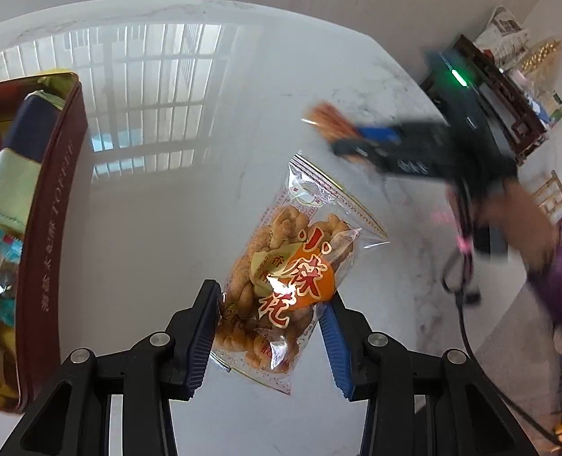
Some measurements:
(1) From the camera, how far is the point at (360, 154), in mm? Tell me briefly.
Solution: The point at (360, 154) has a depth from the camera of 218 millimeters.
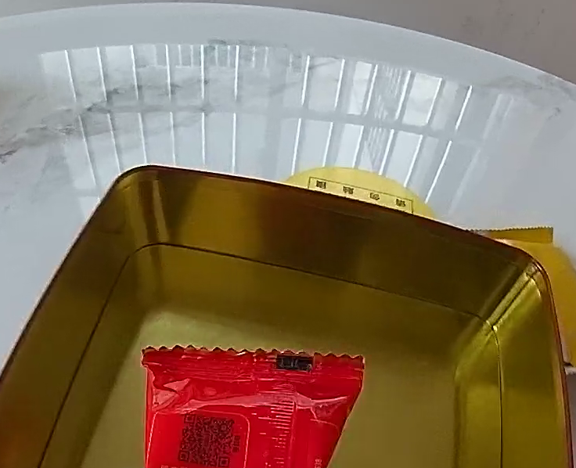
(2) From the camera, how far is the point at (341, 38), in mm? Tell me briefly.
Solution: The point at (341, 38) has a depth from the camera of 428 millimeters.
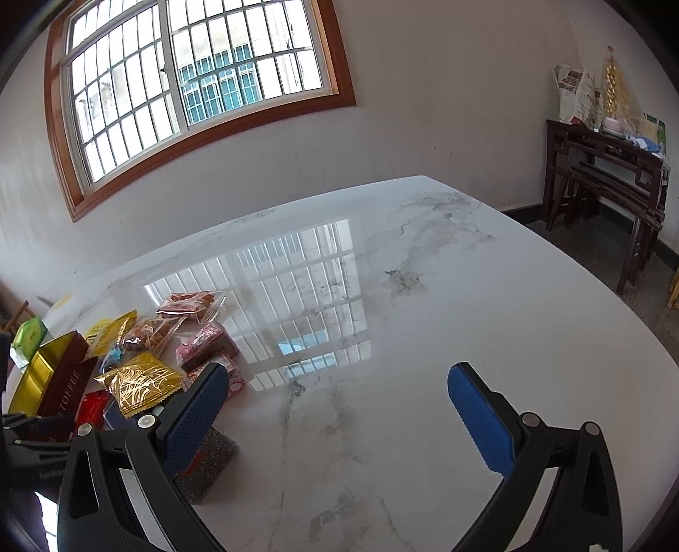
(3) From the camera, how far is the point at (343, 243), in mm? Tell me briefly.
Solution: The point at (343, 243) has a depth from the camera of 342 millimeters.
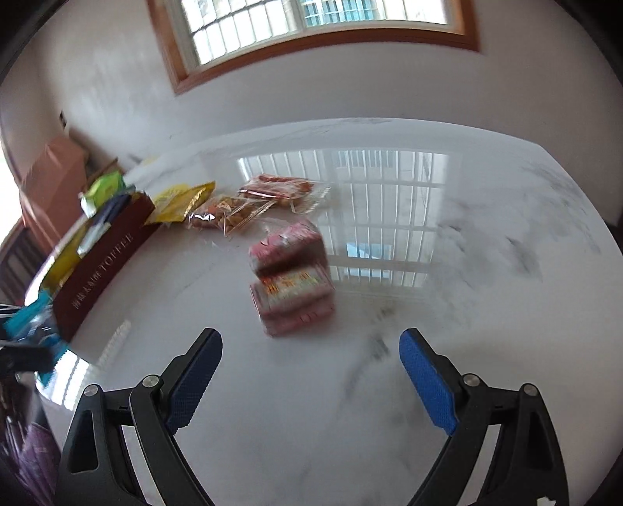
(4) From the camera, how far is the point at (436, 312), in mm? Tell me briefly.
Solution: The point at (436, 312) has a depth from the camera of 132 millimeters.
